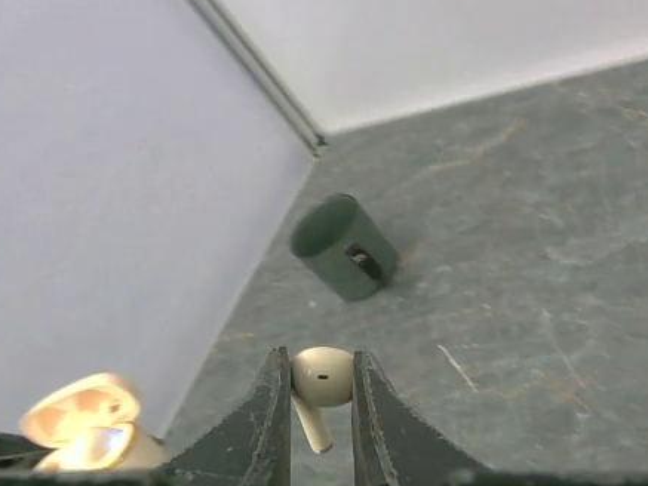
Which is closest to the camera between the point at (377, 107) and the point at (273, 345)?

the point at (273, 345)

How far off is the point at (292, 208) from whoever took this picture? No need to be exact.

~879mm

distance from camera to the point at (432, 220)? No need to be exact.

~668mm

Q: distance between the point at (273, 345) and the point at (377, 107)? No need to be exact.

~423mm

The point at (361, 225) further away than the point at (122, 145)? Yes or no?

no

